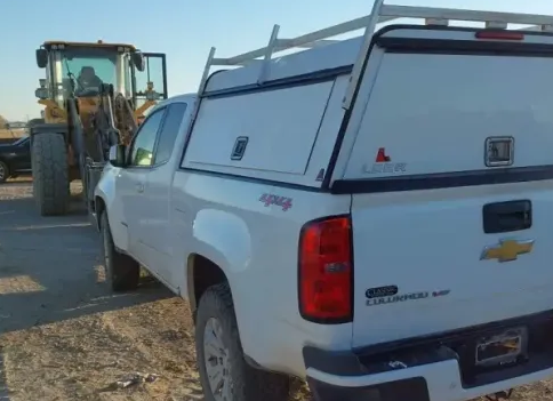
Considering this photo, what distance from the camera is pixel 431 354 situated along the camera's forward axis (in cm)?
318

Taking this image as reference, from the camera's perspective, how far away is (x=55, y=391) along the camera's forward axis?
485cm

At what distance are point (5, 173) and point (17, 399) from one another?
60.7ft

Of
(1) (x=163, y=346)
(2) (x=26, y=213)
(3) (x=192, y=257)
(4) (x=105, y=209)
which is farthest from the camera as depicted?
(2) (x=26, y=213)

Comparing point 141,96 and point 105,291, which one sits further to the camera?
point 141,96

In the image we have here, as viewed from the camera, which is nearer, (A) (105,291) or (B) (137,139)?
(B) (137,139)

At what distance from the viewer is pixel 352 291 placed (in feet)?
9.99

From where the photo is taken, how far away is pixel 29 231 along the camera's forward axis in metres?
12.1

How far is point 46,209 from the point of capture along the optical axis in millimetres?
13886

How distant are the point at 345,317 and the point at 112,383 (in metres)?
2.50

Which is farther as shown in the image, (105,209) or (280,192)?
(105,209)

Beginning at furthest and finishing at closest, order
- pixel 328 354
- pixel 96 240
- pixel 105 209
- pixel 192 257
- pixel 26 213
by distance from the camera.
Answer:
pixel 26 213 → pixel 96 240 → pixel 105 209 → pixel 192 257 → pixel 328 354

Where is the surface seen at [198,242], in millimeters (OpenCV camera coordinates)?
(-468, 255, 4236)

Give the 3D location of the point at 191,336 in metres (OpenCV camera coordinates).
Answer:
(-0.72, 1.16, 5.97)

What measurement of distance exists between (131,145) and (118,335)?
1700mm

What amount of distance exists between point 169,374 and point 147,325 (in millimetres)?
1297

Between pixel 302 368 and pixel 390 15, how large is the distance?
1668mm

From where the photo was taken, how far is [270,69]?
406 centimetres

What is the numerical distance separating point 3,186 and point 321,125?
19.5m

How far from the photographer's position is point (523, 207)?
344cm

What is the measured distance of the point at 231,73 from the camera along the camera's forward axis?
465 centimetres

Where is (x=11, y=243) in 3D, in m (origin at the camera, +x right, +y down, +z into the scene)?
(-3.99, 0.66, 10.85)

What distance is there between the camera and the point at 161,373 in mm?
5137
